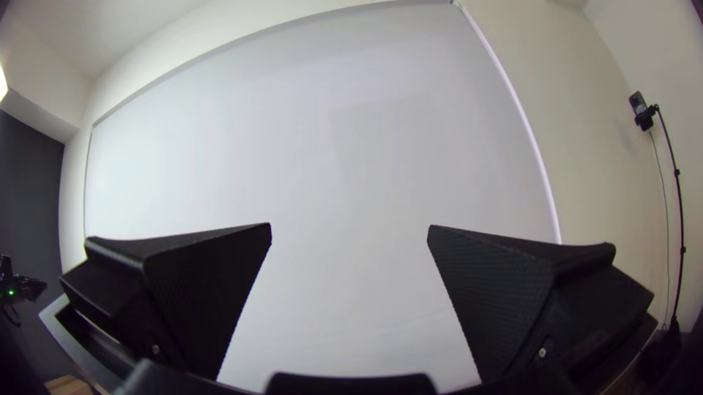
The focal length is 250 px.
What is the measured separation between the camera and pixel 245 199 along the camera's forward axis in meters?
0.611

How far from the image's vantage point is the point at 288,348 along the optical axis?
512 millimetres

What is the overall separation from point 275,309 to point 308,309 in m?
0.088

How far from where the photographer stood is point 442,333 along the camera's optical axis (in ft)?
1.612

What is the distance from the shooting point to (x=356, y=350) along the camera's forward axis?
1.643ft

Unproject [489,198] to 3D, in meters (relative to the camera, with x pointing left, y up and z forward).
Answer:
(-0.351, -0.080, 0.563)

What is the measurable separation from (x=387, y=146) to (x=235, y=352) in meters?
0.719

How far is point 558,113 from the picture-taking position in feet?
1.944

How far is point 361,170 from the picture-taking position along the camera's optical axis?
1.983 ft

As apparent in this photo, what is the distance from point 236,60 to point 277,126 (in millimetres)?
324

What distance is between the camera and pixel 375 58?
2.221ft

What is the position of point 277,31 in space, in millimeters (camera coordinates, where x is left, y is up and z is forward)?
(248, 459, 741)

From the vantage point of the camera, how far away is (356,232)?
1.875 ft

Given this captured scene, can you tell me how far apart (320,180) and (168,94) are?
696 millimetres

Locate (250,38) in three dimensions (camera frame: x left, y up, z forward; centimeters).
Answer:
(34.7, 44.7, 74.3)

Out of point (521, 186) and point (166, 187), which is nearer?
point (521, 186)

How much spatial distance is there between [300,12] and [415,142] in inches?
22.73

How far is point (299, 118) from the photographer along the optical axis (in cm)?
65.2

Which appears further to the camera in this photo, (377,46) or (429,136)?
(377,46)

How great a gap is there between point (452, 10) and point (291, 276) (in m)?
0.974

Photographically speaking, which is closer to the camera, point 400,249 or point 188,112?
point 400,249
